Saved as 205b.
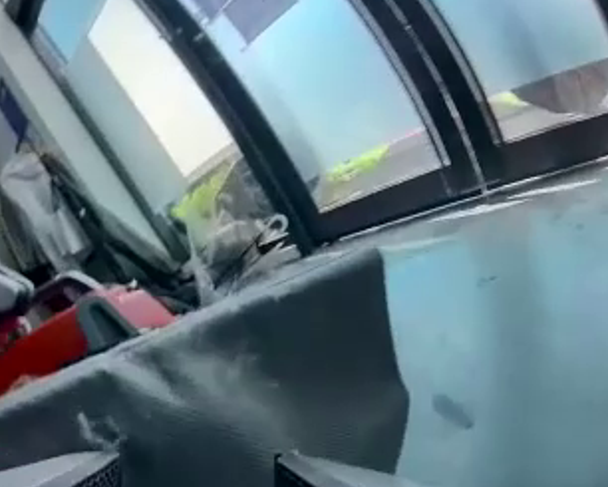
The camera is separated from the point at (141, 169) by 181 cm.
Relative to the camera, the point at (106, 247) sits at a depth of 146 cm.
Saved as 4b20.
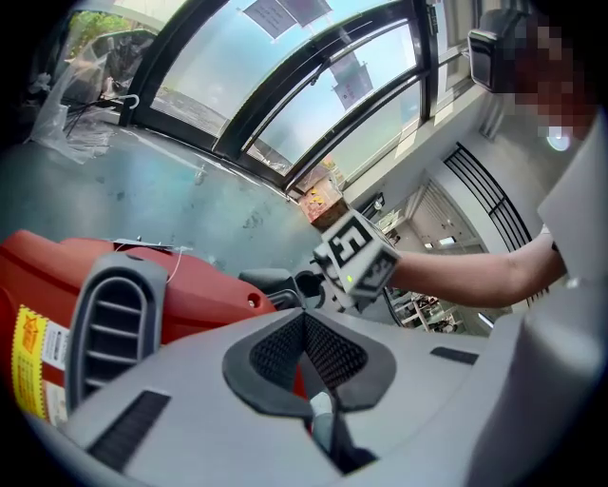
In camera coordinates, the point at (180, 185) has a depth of 59 cm.
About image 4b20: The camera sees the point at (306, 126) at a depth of 117 cm.
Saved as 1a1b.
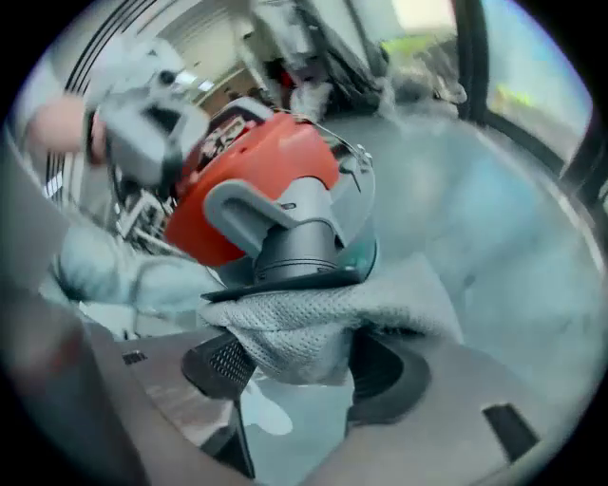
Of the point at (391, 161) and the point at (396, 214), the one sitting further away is the point at (391, 161).
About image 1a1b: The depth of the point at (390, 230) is 51 cm.
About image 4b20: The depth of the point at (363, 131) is 148 cm.
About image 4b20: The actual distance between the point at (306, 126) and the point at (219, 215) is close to 119 cm.
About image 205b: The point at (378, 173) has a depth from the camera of 138 cm.
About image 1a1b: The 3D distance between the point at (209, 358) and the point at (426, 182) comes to 96 cm.
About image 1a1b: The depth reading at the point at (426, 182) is 59 cm.
